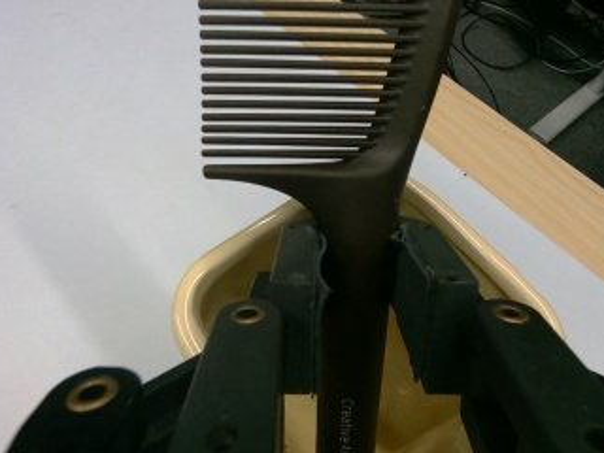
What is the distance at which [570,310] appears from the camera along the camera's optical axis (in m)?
0.223

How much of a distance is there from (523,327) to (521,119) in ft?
4.748

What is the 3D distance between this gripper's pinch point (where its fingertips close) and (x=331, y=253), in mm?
17

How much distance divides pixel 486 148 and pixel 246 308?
299mm

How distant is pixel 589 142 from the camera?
125.6 cm

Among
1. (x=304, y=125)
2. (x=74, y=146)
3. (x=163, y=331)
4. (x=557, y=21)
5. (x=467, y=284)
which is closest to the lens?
(x=467, y=284)

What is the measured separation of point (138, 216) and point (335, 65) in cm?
17.9

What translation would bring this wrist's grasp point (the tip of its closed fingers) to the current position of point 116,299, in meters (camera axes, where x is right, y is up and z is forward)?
(-0.108, -0.030, 0.099)

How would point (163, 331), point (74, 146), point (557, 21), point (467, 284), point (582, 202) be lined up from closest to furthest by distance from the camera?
point (467, 284), point (163, 331), point (74, 146), point (582, 202), point (557, 21)

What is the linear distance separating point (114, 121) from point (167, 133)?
3.5 cm

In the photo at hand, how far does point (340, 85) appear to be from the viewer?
9.4 centimetres

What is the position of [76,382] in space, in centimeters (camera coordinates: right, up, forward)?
(-3.3, -2.3, 6.2)

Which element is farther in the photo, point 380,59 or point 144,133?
point 144,133

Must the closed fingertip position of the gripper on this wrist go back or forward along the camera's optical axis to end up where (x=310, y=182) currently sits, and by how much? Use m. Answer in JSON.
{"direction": "back", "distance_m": 0.018}

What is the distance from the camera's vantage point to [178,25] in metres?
0.329

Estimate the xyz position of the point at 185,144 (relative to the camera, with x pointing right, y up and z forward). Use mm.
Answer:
(-74, 53, 266)

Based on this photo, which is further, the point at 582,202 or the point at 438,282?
the point at 582,202

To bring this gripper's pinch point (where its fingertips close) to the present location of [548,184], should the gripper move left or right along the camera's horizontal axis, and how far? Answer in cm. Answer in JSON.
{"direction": "right", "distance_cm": 17.3}

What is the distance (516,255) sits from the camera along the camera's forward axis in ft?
0.788

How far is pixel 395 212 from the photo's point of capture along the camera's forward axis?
0.313ft

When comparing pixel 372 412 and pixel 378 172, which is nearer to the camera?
pixel 378 172

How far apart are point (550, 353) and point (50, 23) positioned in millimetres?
385

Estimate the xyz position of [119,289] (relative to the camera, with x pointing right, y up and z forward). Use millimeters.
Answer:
(-93, -32, 214)

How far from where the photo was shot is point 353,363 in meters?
0.102

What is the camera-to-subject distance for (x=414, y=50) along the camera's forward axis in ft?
0.288

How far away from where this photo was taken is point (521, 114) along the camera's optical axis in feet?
4.282
